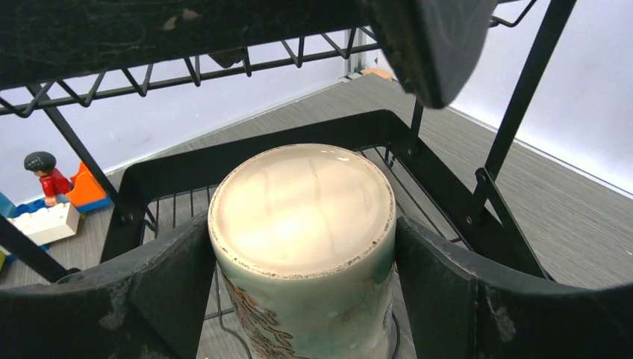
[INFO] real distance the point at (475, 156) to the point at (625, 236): 6.1 inches
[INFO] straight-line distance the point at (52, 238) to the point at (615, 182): 23.9 inches
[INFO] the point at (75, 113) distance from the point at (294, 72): 13.5 inches
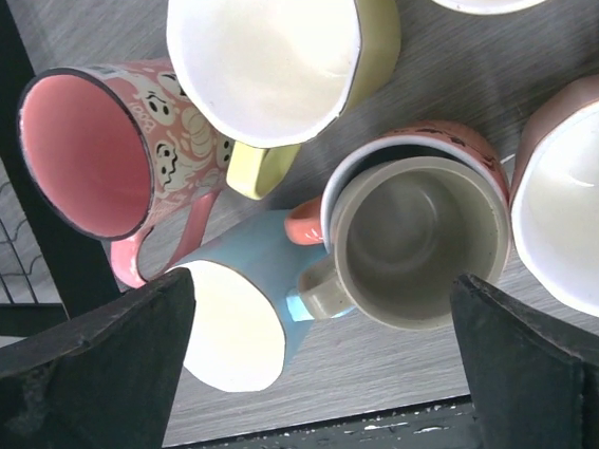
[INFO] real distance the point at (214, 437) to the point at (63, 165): 13.3 inches
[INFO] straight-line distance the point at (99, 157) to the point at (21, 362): 8.3 inches
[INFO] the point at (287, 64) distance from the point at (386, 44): 2.3 inches
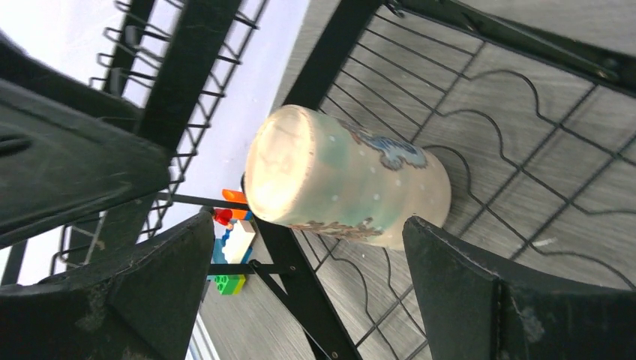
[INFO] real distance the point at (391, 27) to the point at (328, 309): 12.0 inches
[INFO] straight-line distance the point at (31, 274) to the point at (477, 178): 25.6 inches
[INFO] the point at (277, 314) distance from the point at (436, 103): 12.9 inches
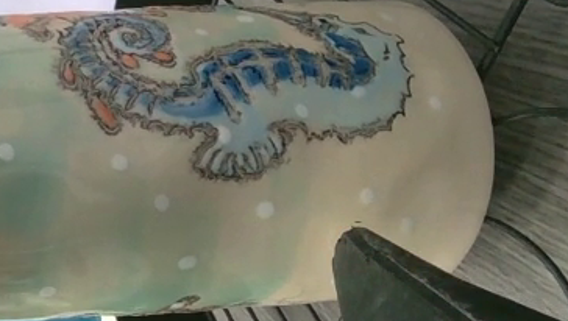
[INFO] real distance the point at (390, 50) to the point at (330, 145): 1.3 inches
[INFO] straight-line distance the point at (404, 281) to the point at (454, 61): 3.3 inches
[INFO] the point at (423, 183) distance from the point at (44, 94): 3.6 inches
